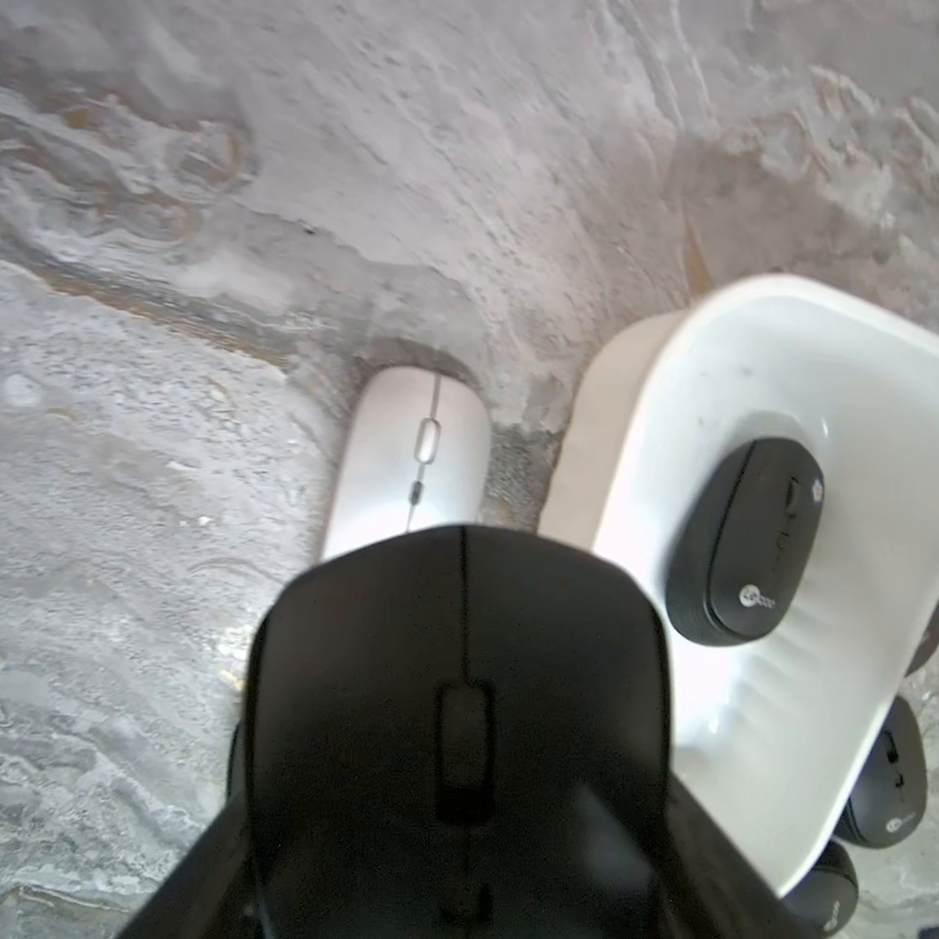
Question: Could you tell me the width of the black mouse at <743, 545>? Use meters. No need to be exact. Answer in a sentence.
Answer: For the black mouse at <743, 545>, the width is 0.06 meters.

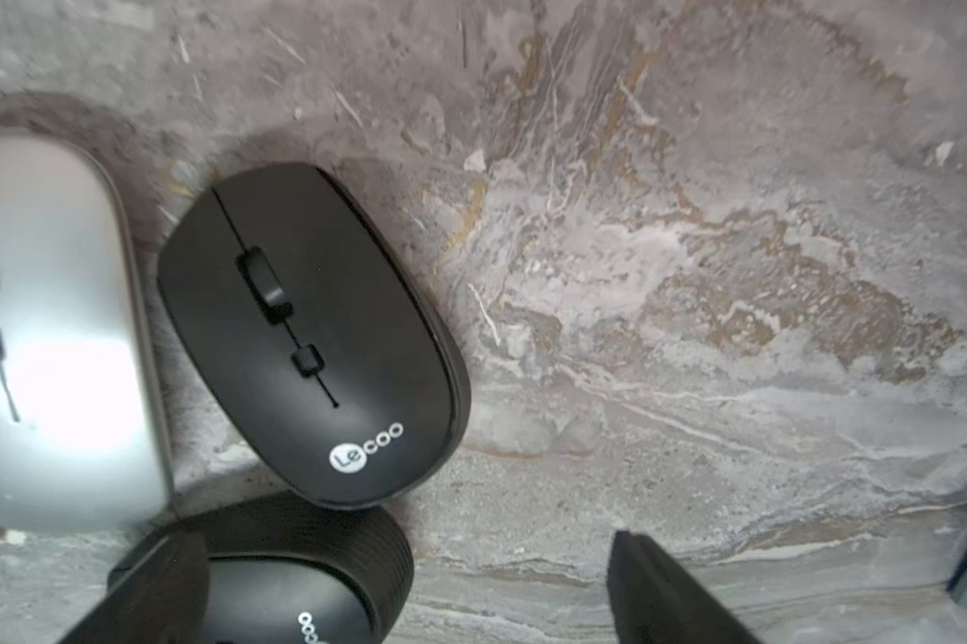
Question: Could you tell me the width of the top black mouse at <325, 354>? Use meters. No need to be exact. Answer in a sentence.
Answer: For the top black mouse at <325, 354>, the width is 0.06 meters.

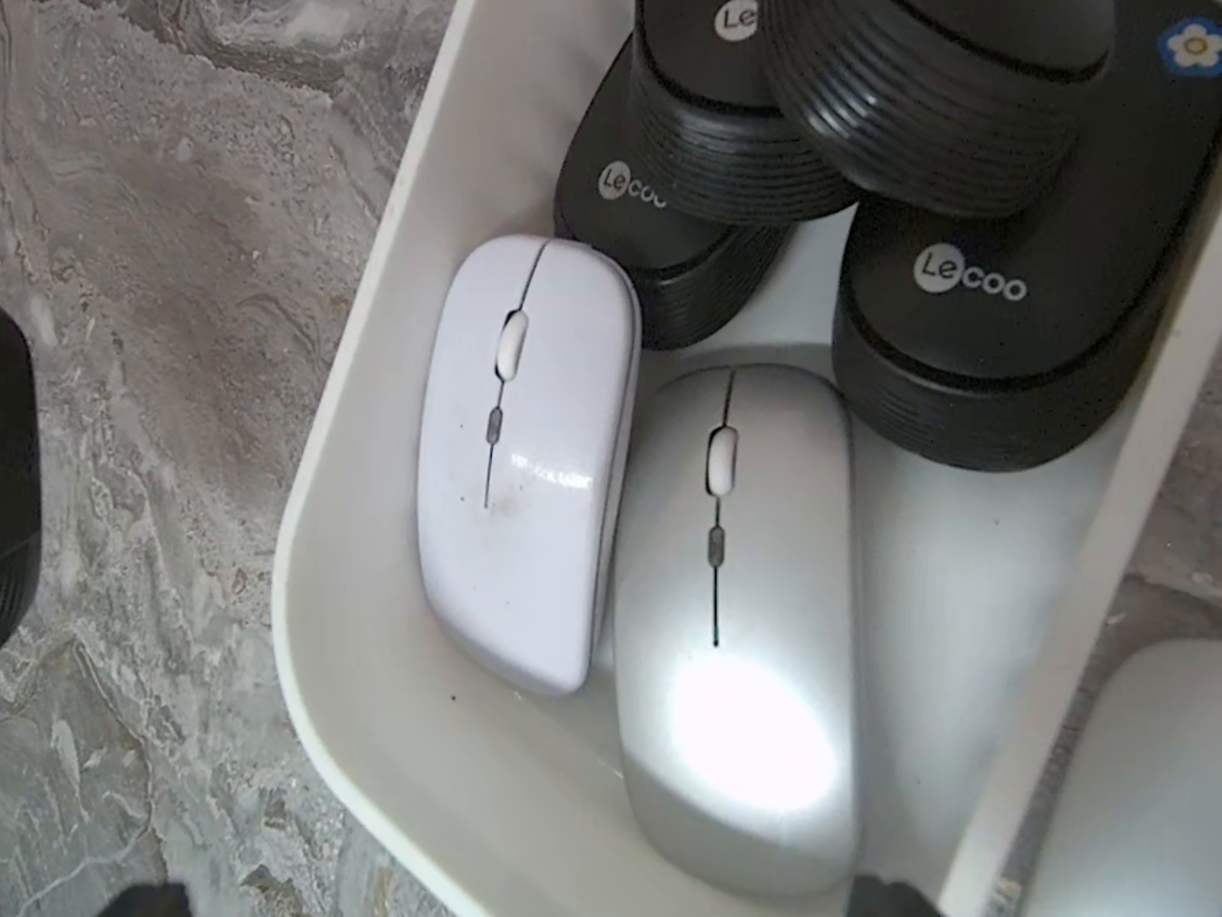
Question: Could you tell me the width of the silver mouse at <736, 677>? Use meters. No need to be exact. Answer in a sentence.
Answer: For the silver mouse at <736, 677>, the width is 0.06 meters.

